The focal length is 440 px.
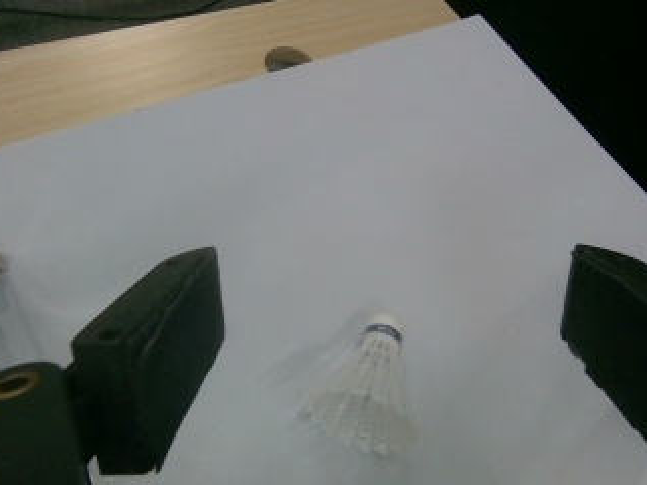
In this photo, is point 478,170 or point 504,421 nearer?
point 504,421

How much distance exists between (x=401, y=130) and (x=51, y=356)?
1.016 feet

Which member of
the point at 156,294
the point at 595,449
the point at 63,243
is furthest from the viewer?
the point at 595,449

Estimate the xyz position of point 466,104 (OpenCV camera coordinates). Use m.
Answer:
(0.142, -0.138, 0.429)

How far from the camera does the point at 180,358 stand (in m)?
0.08

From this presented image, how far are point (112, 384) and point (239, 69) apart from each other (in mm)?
385

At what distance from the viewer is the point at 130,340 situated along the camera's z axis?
0.07 metres

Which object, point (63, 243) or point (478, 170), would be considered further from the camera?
point (478, 170)

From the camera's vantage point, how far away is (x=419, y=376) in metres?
0.30

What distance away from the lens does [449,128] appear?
0.41 meters

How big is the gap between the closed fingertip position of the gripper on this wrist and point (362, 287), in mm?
204

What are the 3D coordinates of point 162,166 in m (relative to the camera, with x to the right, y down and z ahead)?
(-0.114, -0.054, 0.318)

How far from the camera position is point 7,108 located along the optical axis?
33.2cm

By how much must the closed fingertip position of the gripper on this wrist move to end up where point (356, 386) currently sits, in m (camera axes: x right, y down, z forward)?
(0.005, 0.085, 0.168)

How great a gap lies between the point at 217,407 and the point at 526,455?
20.8 centimetres

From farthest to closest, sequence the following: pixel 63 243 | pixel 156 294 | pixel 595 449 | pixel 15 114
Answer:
1. pixel 15 114
2. pixel 595 449
3. pixel 63 243
4. pixel 156 294

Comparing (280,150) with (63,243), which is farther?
(280,150)

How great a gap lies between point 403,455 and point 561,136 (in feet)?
1.18

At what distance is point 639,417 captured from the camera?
0.07m

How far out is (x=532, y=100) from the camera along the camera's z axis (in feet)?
1.50

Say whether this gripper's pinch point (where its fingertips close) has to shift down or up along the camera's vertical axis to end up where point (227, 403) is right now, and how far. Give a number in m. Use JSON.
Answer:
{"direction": "down", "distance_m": 0.087}

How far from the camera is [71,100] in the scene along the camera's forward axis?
0.35 m

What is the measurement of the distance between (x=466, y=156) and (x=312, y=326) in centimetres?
22.0

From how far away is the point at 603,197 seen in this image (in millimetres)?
417

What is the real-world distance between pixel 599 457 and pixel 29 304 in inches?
15.22

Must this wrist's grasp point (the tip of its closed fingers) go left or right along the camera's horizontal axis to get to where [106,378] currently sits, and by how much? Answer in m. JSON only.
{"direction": "left", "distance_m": 0.048}

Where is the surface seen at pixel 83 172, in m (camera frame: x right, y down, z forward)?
(-0.160, -0.047, 0.302)
